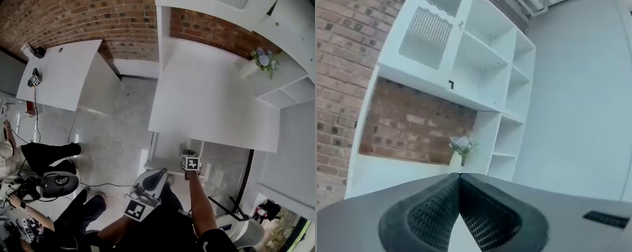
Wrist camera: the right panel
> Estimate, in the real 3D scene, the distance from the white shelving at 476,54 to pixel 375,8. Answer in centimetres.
69.4 centimetres
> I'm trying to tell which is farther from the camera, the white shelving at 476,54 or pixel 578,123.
pixel 578,123
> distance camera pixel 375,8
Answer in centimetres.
51.9 centimetres
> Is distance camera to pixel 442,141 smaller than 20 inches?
no
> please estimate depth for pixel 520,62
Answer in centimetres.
112.6 centimetres
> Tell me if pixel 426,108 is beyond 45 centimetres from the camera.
yes
